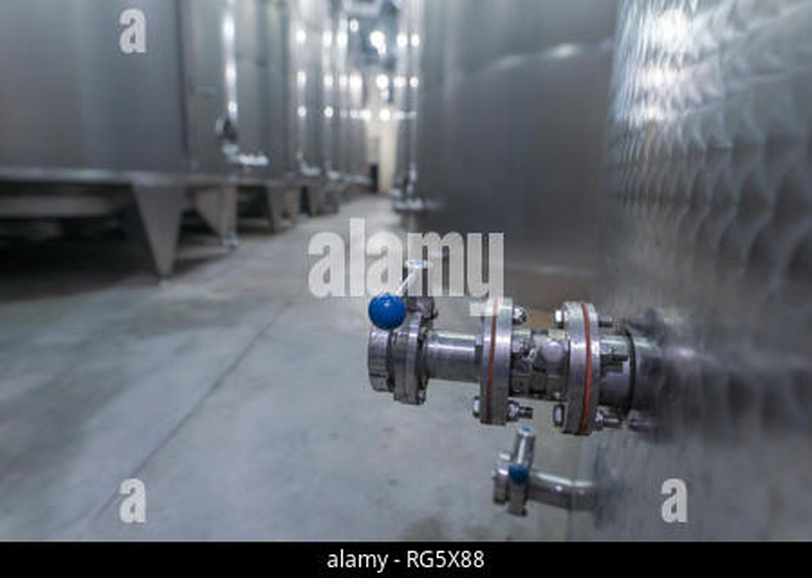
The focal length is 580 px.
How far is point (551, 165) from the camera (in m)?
2.268
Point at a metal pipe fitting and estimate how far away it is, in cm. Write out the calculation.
Pixel: (520, 362)
Edges: (369, 351), (657, 380)
Size in pixels = √((657 − 369)² + (380 − 351)²) = 289 px
Real size ≈ 39.7 cm
Distance from the camera = focal length × real size ÷ size in pixels = 580 × 39.7 ÷ 289 = 79.7 cm
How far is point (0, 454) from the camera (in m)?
1.394
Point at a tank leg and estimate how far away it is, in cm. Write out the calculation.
Pixel: (156, 223)
Edges: (154, 186), (159, 275)
Size in pixels = √((159 − 154)² + (275 − 186)²) = 89 px
Real size ≈ 46.8 cm
Distance from the camera = focal length × real size ÷ size in pixels = 580 × 46.8 ÷ 89 = 305.0 cm
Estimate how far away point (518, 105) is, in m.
2.368
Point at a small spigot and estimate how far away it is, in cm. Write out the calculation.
Pixel: (535, 481)
Edges: (497, 465), (594, 506)
Size in pixels = √((594 − 497)² + (506 − 465)²) = 105 px
Real size ≈ 19.1 cm
Distance from the camera = focal length × real size ÷ size in pixels = 580 × 19.1 ÷ 105 = 105.5 cm
